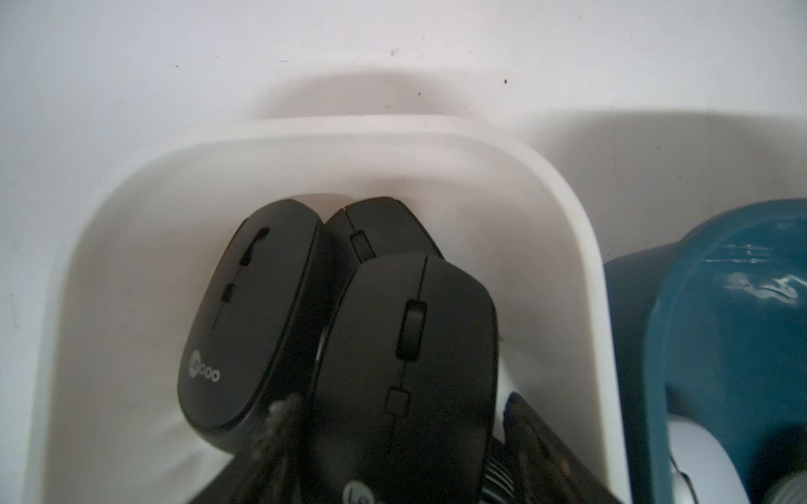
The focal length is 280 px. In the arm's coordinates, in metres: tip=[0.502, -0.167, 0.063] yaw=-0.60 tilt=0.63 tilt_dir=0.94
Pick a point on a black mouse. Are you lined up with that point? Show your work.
Black mouse: at (404, 387)
Where the gripper would land if it went straight down: (401, 406)
Error right in the picture ≈ 0.000 m
Error up in the picture ≈ 0.010 m
Picture right, in the arm's axes = (cos(yaw), sin(yaw)) = (cos(-0.60), sin(-0.60)) = (0.825, -0.565)
Picture up, in the arm's axes = (-sin(yaw), cos(yaw)) = (0.565, 0.825)
Move = error right × picture right + error up × picture up = 0.000 × (0.825, -0.565) + 0.010 × (0.565, 0.825) = (0.006, 0.008) m
Goal = tip + move = (0.502, -0.167) + (0.006, 0.008) = (0.508, -0.159) m
Length of the move = √(0.006² + 0.008²) = 0.010 m
Lined up (within 0.02 m)? 0.010 < 0.02, so yes
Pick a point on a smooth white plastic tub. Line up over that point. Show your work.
Smooth white plastic tub: at (116, 447)
Where the gripper would land if it went straight down: (401, 406)
Error right in the picture ≈ -0.095 m
Error up in the picture ≈ -0.012 m
Picture right, in the arm's axes = (cos(yaw), sin(yaw)) = (cos(-0.60), sin(-0.60)) = (0.825, -0.565)
Picture up, in the arm's axes = (-sin(yaw), cos(yaw)) = (0.565, 0.825)
Move = error right × picture right + error up × picture up = -0.095 × (0.825, -0.565) + (-0.012) × (0.565, 0.825) = (-0.085, 0.044) m
Goal = tip + move = (0.502, -0.167) + (-0.085, 0.044) = (0.417, -0.123) m
Length of the move = √((-0.085)² + 0.044²) = 0.096 m
Lined up already (within 0.02 m)? 0.096 ≥ 0.02, so no
